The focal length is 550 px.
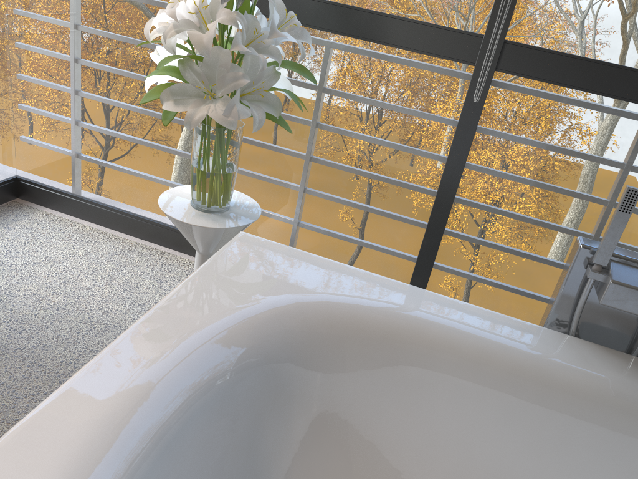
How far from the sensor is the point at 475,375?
1225 mm

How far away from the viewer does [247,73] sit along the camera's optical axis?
1.44m

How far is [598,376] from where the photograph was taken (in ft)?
3.94

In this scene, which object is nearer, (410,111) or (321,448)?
(321,448)

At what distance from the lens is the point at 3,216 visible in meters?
2.32

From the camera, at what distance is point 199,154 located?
1536 mm

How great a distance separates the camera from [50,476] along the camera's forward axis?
74 centimetres

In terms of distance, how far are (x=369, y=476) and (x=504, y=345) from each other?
425mm

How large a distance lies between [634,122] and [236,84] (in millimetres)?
2553

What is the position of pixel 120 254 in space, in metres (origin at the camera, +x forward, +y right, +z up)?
(2.23, -0.80, -0.08)

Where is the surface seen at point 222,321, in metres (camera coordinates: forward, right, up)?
(1.12, -0.20, -0.18)

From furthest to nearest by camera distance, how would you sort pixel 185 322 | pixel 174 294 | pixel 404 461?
pixel 404 461
pixel 174 294
pixel 185 322

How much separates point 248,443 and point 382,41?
128 cm

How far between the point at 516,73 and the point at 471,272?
3559 cm

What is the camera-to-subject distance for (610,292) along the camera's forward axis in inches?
49.0

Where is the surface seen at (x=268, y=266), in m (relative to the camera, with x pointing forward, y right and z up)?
(1.35, -0.12, -0.08)

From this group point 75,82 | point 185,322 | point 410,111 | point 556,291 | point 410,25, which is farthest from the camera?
point 75,82

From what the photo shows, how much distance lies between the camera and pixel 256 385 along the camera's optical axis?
113 cm

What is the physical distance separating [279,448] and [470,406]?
1.41ft

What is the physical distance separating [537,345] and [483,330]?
0.41 ft

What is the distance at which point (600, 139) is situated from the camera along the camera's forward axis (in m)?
13.9

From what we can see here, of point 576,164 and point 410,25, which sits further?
point 576,164

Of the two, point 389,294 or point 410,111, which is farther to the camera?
point 410,111
